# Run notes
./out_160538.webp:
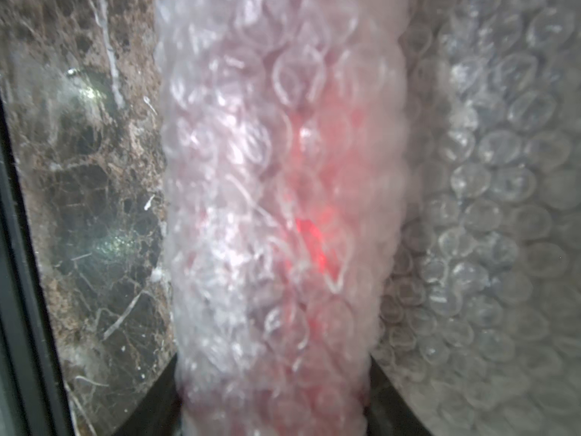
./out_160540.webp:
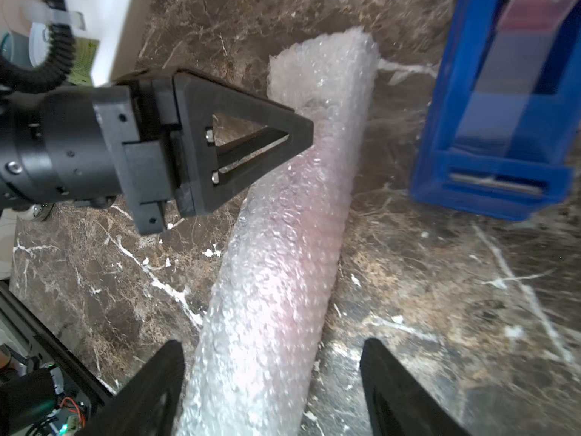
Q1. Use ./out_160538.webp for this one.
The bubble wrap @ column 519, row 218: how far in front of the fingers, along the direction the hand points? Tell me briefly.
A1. Approx. 1.0 centimeters.

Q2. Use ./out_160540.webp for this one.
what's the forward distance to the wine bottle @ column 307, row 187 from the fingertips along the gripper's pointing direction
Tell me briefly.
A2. 8.8 centimeters forward.

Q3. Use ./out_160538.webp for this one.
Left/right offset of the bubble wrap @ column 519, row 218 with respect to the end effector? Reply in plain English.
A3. For the bubble wrap @ column 519, row 218: 7.9 centimeters to the right.

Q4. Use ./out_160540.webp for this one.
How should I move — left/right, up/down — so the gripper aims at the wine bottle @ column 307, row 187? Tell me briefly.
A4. Slide 2.1 centimeters to the right and 2.6 centimeters up.

